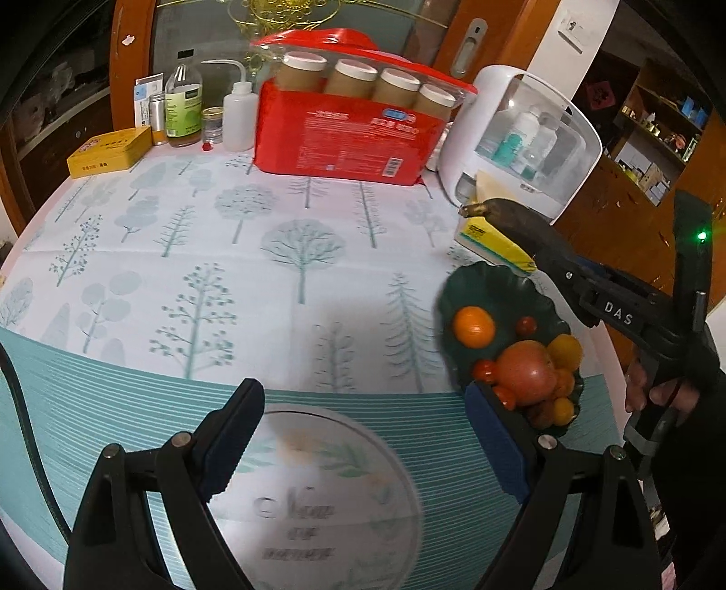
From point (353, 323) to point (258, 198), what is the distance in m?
0.220

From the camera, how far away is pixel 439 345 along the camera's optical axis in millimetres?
282

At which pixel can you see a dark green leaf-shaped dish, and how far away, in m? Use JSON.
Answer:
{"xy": [488, 284], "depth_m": 0.340}

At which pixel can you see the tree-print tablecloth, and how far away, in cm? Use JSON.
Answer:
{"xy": [227, 253], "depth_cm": 27.5}

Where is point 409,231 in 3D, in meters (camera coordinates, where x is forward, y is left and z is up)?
(0.378, -0.067, 0.107)

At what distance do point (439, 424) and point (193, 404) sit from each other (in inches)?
8.36

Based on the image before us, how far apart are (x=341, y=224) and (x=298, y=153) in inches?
5.17

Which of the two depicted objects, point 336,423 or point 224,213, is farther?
point 224,213

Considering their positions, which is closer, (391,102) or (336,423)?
(336,423)

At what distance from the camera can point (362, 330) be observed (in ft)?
0.877

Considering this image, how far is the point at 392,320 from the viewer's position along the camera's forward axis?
284 millimetres

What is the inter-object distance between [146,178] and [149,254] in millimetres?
193

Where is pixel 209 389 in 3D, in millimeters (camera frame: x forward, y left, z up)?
(196, 123, -66)

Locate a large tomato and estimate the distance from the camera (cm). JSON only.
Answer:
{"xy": [526, 372], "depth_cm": 22.7}

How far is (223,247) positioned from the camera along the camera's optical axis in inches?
10.93

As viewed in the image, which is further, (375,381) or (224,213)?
(224,213)

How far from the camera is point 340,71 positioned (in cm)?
25.6

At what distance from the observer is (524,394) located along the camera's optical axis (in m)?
0.227

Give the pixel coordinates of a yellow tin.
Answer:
[109,151]

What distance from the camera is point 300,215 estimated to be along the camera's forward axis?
33.7 centimetres

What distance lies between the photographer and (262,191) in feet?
1.142
